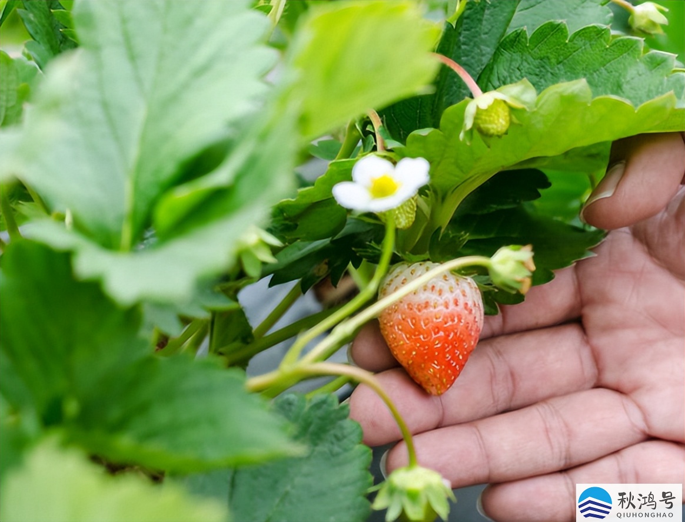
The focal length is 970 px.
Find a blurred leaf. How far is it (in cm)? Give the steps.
Pixel: (178, 418)
Edges: (79, 412), (282, 426)
Span in pixels = sqrt((282 - 79)**2 + (426 - 412)**2) = 203 px
Physical span ~ 4.3 cm
Distance = focal length * physical span / span in pixels = 970 * 4.3 / 203 = 20.5 cm
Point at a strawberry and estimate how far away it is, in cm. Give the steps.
Pixel: (432, 324)
Edges: (422, 261), (442, 393)
Span in pixels = sqrt((442 - 422)**2 + (393 - 261)**2) = 134 px
Physical span ~ 4.4 cm
Distance = focal length * physical span / span in pixels = 970 * 4.4 / 134 = 31.9 cm
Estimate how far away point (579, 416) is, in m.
0.38
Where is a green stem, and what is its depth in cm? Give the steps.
Pixel: (383, 304)
Edges: (300, 362), (484, 255)
Span in pixels = sqrt((484 - 300)**2 + (362 - 255)**2) = 213 px
Physical span ~ 5.4 cm
Distance = focal length * physical span / span in pixels = 970 * 5.4 / 213 = 24.6 cm
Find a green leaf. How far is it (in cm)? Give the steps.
Pixel: (529, 138)
Edges: (408, 154), (672, 95)
Span in pixels = sqrt((672 - 408)**2 + (154 - 95)**2) = 271 px
Physical span ~ 8.2 cm
Distance = focal length * physical span / span in pixels = 970 * 8.2 / 271 = 29.4 cm
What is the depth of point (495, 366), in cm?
38.7
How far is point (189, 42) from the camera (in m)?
0.23
